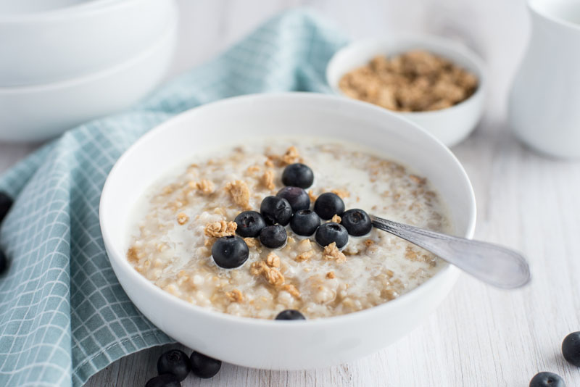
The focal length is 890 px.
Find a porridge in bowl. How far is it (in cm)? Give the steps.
Position in the image: (286, 229)
Endpoints: (131, 233), (451, 227)
Size in pixels = √((451 - 131)² + (233 - 227)²) = 320 px
Actual size ≈ 13.7 cm
Distance from the camera = focal length × actual size / size in pixels = 890 × 13.7 / 320 = 38.1 cm
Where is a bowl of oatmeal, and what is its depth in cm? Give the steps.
Position in the image: (296, 197)
Endpoints: (102, 232), (473, 223)
Size in pixels = √((473 - 102)² + (232 - 223)²) = 371 px
Actual size ≈ 16.0 cm
Distance from the camera = focal length × actual size / size in pixels = 890 × 16.0 / 371 = 38.4 cm
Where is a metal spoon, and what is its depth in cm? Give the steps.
Position in the image: (466, 254)
Endpoints: (370, 218), (530, 277)
Size in pixels = √((530 - 370)² + (277 - 218)²) = 171 px
Actual size ≈ 6.6 cm
Distance from the camera = focal length × actual size / size in pixels = 890 × 6.6 / 171 = 34.4 cm
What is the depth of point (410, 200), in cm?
40.5
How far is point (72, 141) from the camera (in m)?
0.466
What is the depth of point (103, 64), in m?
0.488
